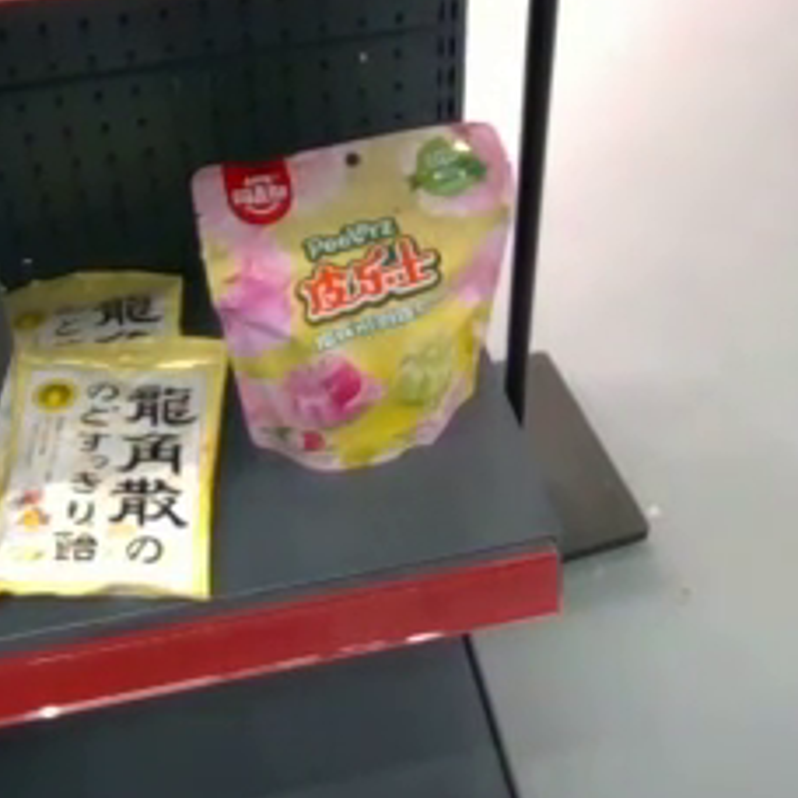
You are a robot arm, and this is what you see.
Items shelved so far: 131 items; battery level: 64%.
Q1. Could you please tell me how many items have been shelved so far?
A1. So far, 131 items have been shelved.

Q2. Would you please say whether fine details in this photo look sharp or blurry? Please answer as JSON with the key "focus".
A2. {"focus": "blurry"}

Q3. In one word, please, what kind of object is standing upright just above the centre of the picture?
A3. Bag

Q4. In the actual world, the yellow bag @ 99,442 is how far from the pink bag @ 358,285 (millimeters)?
A4. 190mm

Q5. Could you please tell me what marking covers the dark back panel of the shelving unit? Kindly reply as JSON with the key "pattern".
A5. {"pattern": "rows of small holes"}

